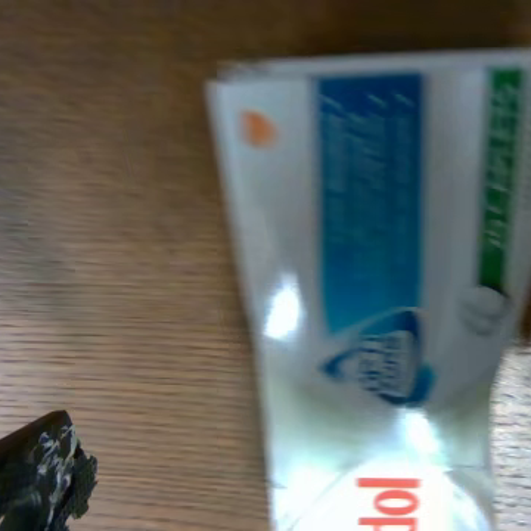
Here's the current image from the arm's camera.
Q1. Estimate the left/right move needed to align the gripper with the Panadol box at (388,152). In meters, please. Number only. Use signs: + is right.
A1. 0.011

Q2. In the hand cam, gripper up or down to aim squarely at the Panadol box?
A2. up

